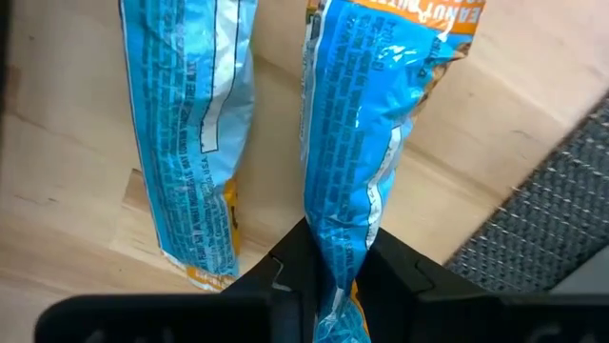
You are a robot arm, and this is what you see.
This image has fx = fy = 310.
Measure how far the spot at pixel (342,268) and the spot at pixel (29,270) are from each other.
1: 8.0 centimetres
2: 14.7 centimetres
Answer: 2
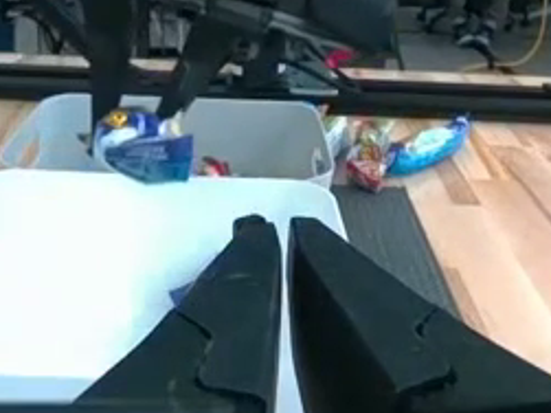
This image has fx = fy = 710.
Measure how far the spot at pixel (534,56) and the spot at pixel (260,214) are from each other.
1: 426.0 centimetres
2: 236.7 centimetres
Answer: 1
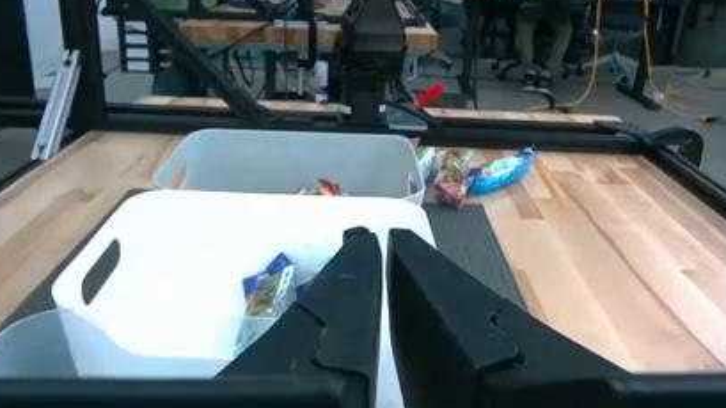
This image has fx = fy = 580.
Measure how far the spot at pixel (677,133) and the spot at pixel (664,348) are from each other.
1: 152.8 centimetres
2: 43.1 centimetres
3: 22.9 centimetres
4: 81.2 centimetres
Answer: 2
